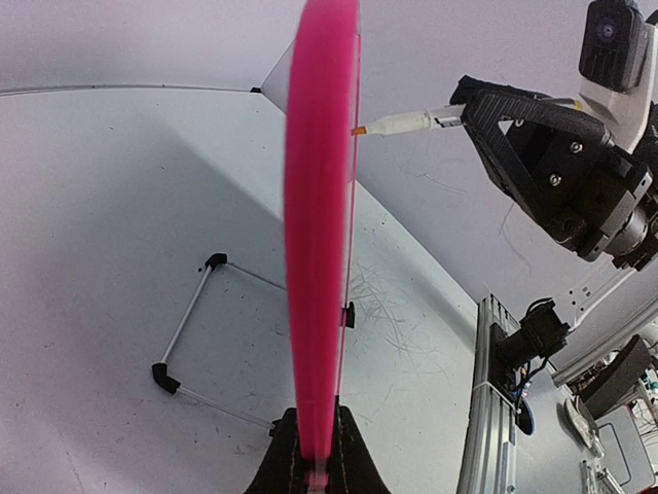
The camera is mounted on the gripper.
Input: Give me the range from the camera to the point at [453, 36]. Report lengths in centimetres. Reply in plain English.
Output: The depth is 61.1 centimeters.
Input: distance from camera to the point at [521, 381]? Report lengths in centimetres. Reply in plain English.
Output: Somewhere near 53.1 centimeters.
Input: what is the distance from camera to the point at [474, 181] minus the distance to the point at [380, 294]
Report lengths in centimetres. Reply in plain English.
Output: That's about 17.9 centimeters.
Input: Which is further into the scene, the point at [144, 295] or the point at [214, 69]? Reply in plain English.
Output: The point at [214, 69], I'd say.
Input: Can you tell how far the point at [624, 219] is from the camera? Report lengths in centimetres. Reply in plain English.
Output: Its depth is about 13.9 centimeters.
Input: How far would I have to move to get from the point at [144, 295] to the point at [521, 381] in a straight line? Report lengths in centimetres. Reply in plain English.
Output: Straight line: 61.6 centimeters.
